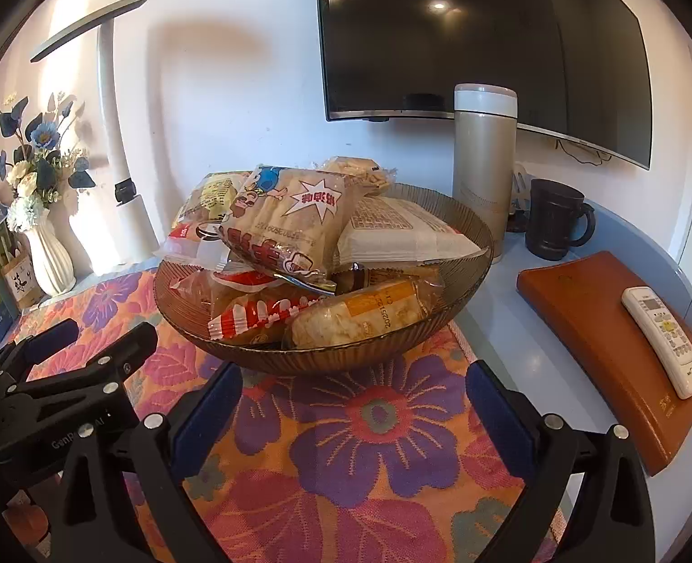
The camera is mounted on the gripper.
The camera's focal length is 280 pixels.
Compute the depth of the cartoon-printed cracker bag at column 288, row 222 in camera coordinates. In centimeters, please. 14.8 centimeters.
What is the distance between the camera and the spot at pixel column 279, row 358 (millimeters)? 115 millimeters.
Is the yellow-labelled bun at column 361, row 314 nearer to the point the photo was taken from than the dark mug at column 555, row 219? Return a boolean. True
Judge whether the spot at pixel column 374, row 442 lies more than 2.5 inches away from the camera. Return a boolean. True
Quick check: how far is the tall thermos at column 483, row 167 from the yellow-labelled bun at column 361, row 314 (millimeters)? 218 millimeters.
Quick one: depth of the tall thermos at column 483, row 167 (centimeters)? 25.1 centimeters.
